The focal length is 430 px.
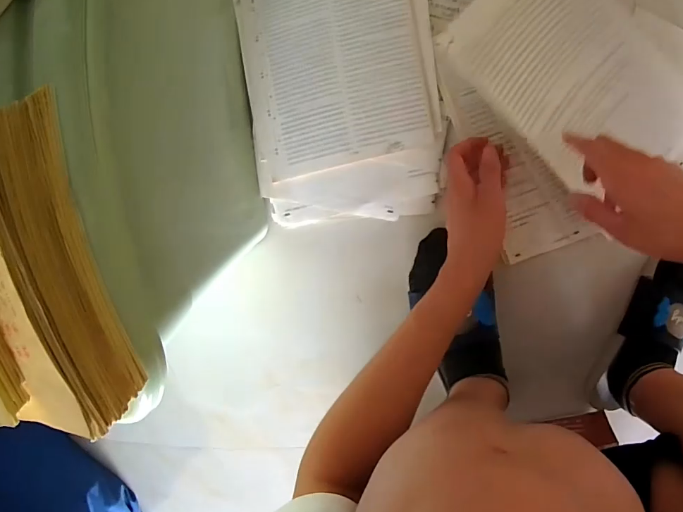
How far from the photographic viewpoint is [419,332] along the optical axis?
0.381 metres

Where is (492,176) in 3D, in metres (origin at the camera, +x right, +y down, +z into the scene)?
(0.145, -0.079, 0.399)

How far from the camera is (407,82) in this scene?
0.460 metres

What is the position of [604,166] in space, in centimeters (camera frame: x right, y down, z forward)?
(20.1, -7.3, 28.8)

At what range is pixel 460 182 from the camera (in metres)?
0.414

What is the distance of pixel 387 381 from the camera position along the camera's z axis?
0.363 m

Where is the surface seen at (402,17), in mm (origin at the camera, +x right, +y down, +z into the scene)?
(53, -272, 439)

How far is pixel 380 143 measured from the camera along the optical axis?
19.31 inches

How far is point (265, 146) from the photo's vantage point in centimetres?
53.3

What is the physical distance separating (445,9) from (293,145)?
24.4 cm

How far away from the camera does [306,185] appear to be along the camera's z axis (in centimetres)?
53.3

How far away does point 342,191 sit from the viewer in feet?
1.722

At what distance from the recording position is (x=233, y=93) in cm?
50.3
